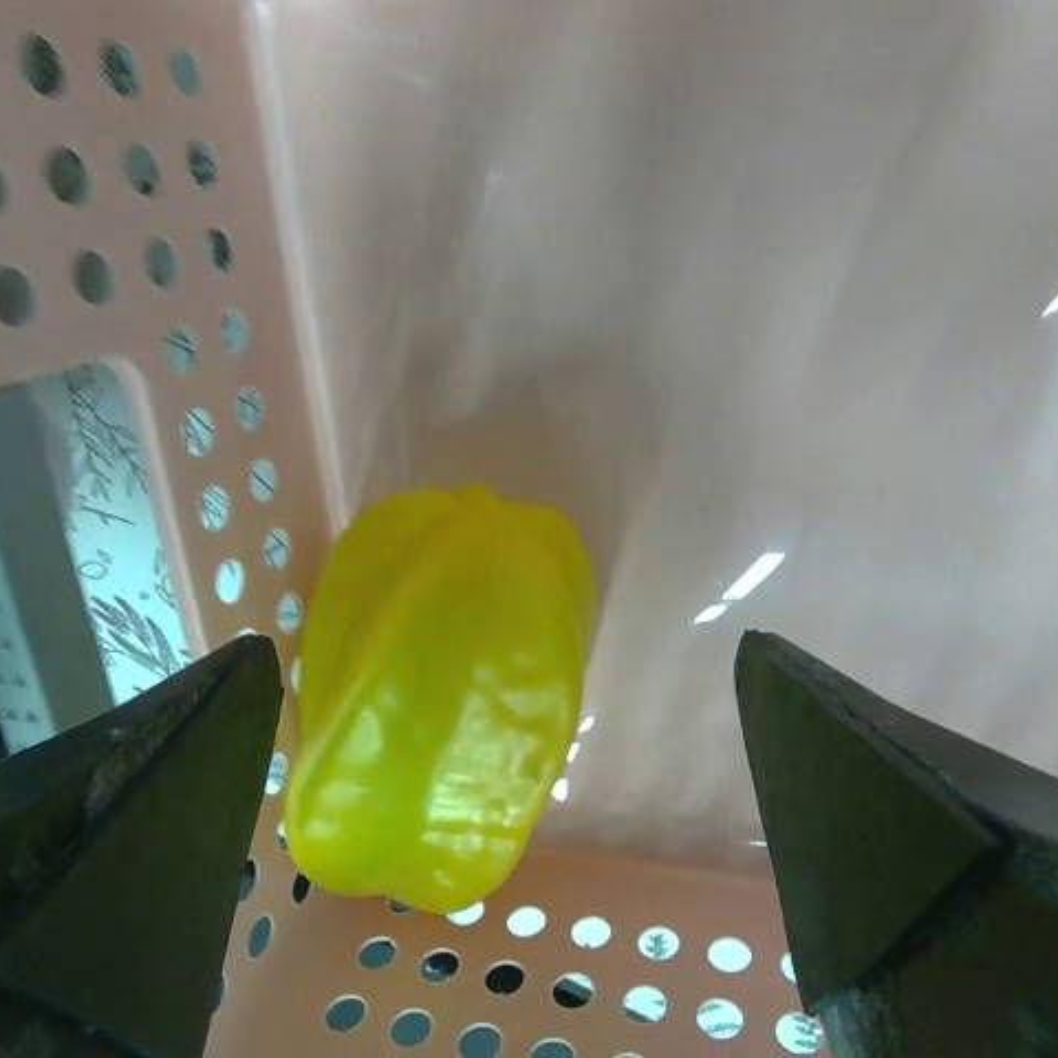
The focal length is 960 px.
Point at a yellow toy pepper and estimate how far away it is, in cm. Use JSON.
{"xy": [452, 607], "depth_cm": 16.0}
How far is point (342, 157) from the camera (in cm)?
17.8
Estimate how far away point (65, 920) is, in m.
0.08
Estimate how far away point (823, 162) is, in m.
0.15
